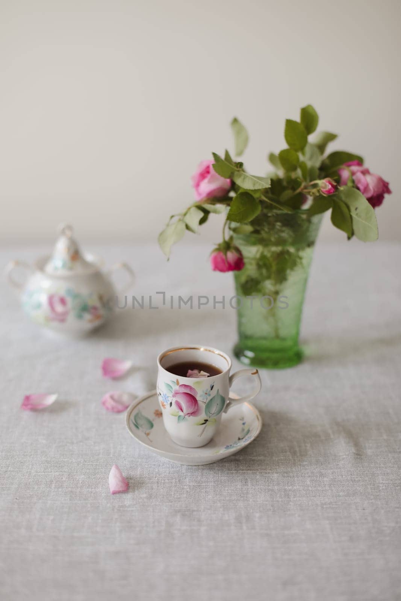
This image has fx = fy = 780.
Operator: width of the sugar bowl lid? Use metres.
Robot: 0.062 m
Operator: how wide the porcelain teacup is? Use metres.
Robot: 0.099 m
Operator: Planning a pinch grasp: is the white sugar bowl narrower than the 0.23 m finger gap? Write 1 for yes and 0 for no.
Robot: 1
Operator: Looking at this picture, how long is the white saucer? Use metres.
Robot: 0.132 m
